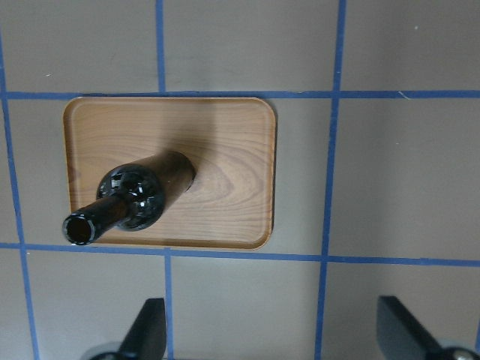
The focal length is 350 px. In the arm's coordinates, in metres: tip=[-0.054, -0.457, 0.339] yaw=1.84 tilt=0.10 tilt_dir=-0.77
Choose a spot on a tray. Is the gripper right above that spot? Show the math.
Tray: at (232, 143)
Spot straight below the gripper: (272, 181)
Error right in the image ≈ -0.057 m
Error up in the image ≈ 0.055 m
Image right, in the arm's axes = (cos(yaw), sin(yaw)) = (cos(1.84), sin(1.84)) = (-0.266, 0.964)
Image up, in the arm's axes = (-sin(yaw), cos(yaw)) = (-0.964, -0.266)
Move = error right × image right + error up × image up = -0.057 × (-0.266, 0.964) + 0.055 × (-0.964, -0.266) = (-0.038, -0.070) m
Target = tip + move = (-0.054, -0.457) + (-0.038, -0.070) = (-0.092, -0.527) m
Distance to move = √((-0.038)² + (-0.070)²) = 0.080 m
Lined up (within 0.02 m)? 0.080 ≥ 0.02, so no
